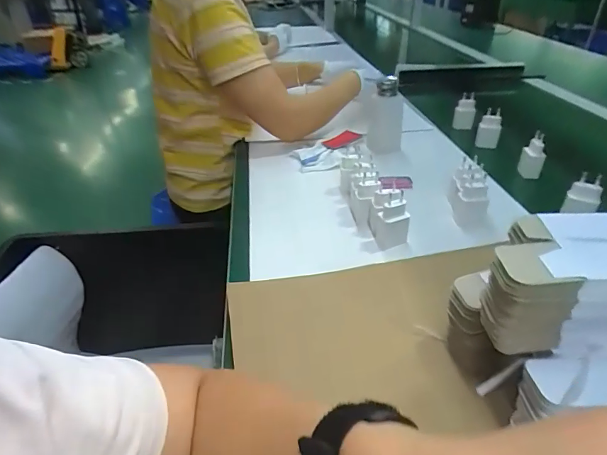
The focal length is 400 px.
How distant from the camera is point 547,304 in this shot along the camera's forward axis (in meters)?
0.278

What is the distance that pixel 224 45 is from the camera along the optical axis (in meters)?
0.698

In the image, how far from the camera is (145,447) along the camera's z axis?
0.729 ft

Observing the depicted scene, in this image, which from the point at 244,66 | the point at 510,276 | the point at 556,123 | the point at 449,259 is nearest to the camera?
the point at 510,276

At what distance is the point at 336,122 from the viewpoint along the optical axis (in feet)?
2.869

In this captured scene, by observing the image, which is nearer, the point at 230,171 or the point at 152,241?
the point at 152,241

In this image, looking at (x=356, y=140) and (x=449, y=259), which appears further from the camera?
(x=356, y=140)

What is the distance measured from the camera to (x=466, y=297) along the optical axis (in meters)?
0.384

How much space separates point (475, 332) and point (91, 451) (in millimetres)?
317

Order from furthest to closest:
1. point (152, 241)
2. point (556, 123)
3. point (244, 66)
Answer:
point (556, 123), point (152, 241), point (244, 66)

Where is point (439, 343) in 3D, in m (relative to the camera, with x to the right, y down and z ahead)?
(0.139, 0.118, 0.408)

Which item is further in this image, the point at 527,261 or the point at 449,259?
the point at 449,259

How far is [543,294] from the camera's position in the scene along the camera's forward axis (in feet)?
0.890

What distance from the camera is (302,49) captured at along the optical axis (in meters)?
1.653

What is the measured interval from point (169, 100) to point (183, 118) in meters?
0.042

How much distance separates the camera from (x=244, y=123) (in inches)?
32.83

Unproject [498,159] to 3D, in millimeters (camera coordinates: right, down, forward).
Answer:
(711, -250, 1460)

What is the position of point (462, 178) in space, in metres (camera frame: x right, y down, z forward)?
(0.235, -0.072, 0.590)

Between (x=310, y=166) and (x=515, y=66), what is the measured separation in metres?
0.883

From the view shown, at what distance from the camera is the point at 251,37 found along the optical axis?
29.50 inches

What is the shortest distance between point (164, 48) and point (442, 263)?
593mm

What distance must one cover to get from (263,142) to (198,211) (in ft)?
0.732

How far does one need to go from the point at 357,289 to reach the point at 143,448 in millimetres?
287
